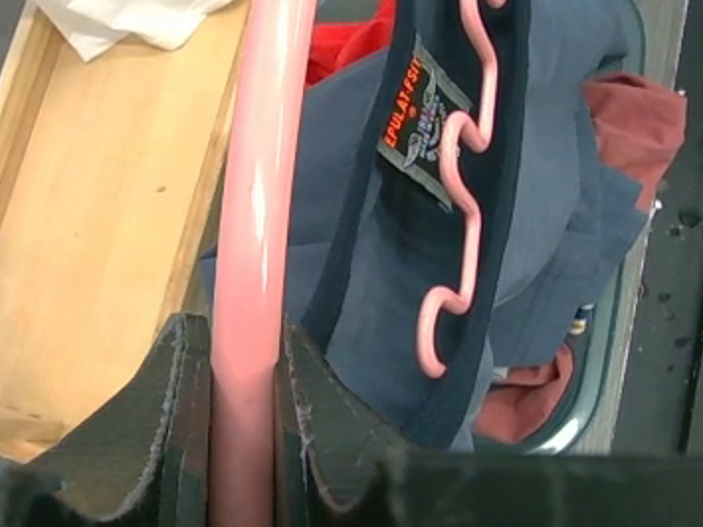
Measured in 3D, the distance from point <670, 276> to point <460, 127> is 399 mm.
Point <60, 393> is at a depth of 628 mm.
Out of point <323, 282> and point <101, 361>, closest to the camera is point <323, 282>.
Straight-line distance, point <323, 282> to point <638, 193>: 310 mm.
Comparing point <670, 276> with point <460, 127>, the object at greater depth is point <670, 276>.
